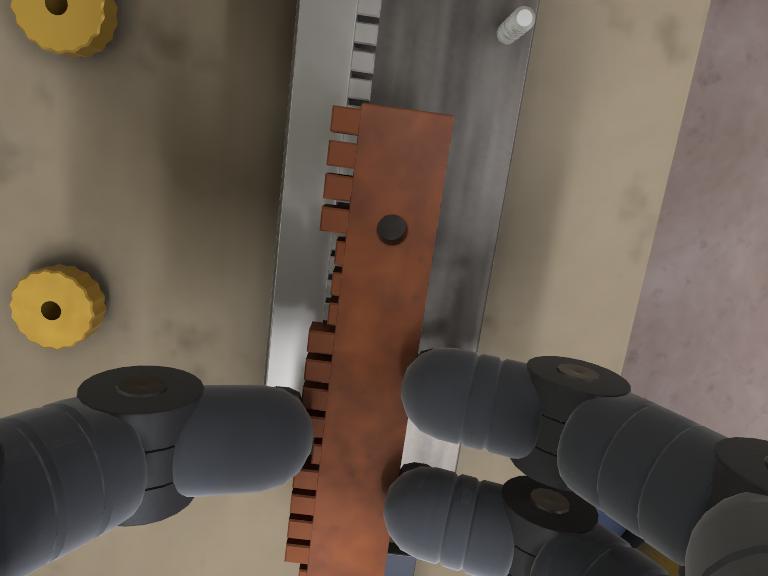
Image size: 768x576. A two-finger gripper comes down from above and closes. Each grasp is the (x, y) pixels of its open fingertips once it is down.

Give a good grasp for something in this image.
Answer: [[28, 236], [107, 362]]

